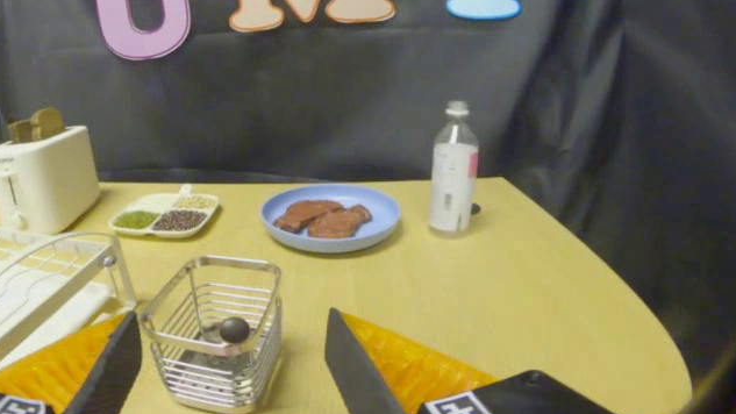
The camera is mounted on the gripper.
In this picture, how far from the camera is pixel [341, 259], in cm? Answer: approx. 47.4 cm
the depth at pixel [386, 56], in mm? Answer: approx. 725 mm
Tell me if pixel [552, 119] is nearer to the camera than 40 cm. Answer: no
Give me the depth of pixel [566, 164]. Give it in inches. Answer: approx. 32.8 in
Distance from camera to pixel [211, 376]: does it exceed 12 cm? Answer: yes
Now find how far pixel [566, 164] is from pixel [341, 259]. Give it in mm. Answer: approx. 661 mm
